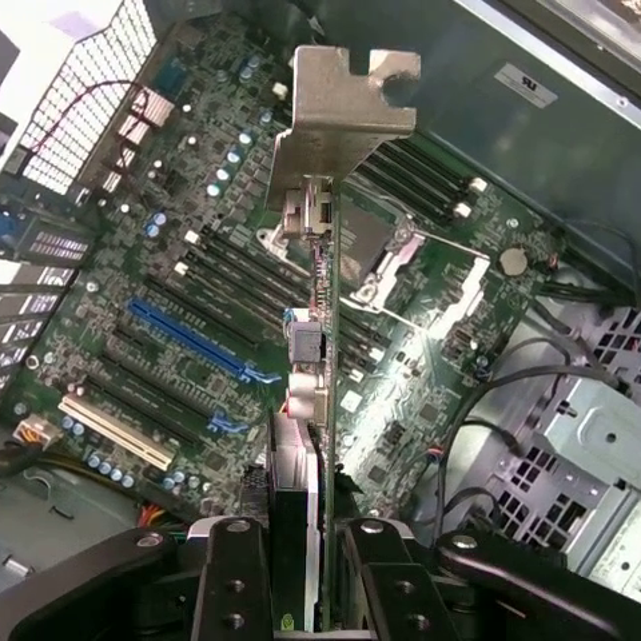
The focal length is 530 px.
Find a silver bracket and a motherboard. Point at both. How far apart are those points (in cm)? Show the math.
Silver bracket: pixel (598, 430), depth: about 30.1 cm
Motherboard: pixel (156, 370), depth: about 37.0 cm
Offset in the image plane: about 27.1 cm
Depth offset = 37.0 - 30.1 = 6.9 cm
Distance = sqrt(offset in the image plane^2 + depth offset^2) = sqrt(27.1^2 + 6.9^2) = 28.0 cm
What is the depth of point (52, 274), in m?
0.327
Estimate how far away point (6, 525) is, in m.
0.279
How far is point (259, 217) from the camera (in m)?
0.366
